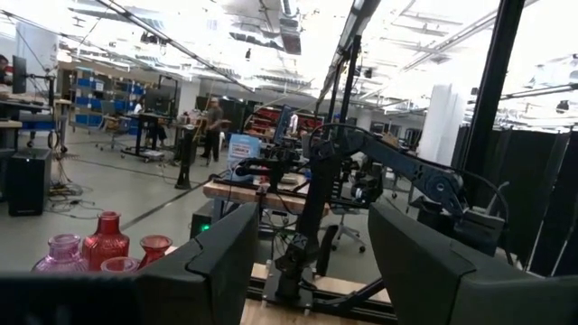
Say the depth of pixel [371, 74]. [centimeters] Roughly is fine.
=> 534
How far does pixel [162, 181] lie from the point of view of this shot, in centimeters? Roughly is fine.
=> 439
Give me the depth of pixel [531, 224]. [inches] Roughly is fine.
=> 135
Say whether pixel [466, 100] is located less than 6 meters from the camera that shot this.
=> yes
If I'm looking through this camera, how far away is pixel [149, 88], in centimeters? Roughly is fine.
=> 528
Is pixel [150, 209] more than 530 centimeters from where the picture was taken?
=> no
